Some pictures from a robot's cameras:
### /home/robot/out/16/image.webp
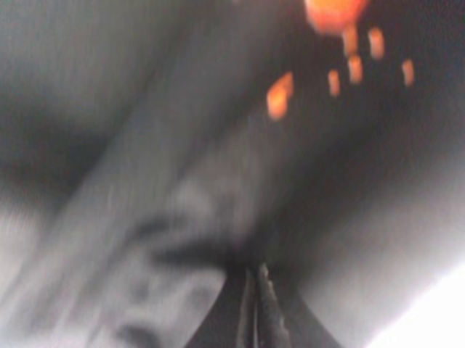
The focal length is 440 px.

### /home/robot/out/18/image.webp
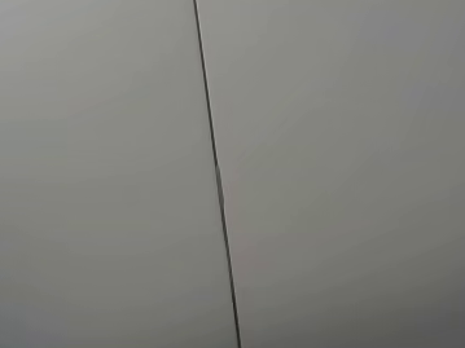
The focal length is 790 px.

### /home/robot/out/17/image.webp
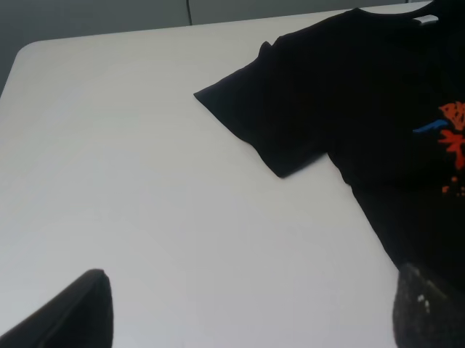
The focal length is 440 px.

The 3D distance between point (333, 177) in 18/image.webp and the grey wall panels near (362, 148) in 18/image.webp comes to 4 centimetres.
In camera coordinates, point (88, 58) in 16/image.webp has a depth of 10 centimetres.
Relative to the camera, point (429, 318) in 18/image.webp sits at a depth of 94 centimetres.
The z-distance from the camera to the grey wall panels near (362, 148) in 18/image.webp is 84 centimetres.
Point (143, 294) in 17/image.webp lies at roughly 39 centimetres from the camera.
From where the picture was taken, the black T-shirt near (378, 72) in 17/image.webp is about 55 centimetres away.
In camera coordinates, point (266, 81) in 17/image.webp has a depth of 56 centimetres.
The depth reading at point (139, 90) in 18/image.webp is 79 centimetres.
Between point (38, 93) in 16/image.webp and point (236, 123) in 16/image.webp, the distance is 4 centimetres.
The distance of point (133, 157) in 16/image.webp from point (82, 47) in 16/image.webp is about 3 centimetres.
